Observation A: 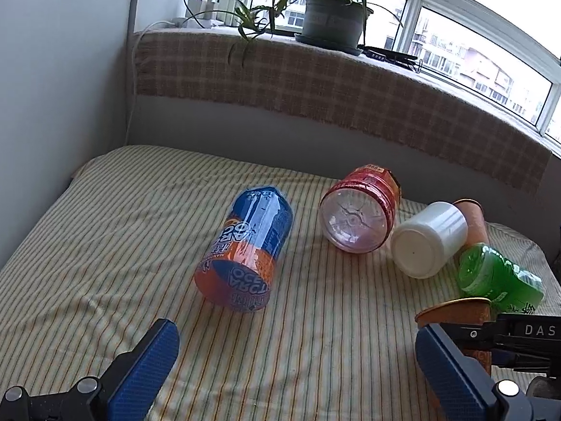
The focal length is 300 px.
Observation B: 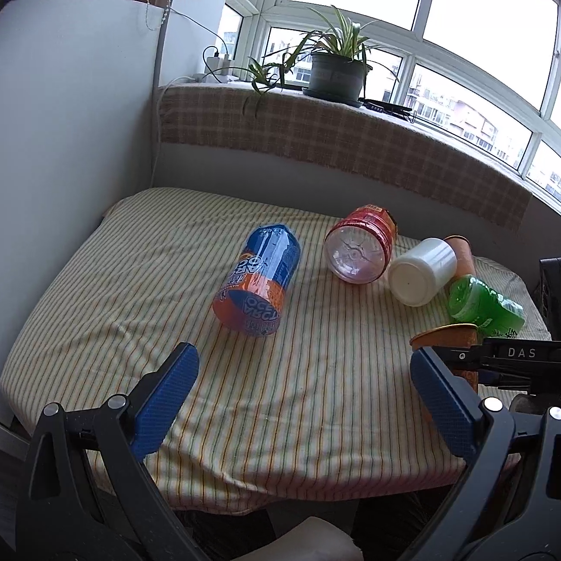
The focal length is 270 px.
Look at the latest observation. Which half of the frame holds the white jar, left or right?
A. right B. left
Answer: A.
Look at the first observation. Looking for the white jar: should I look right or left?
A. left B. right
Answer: B.
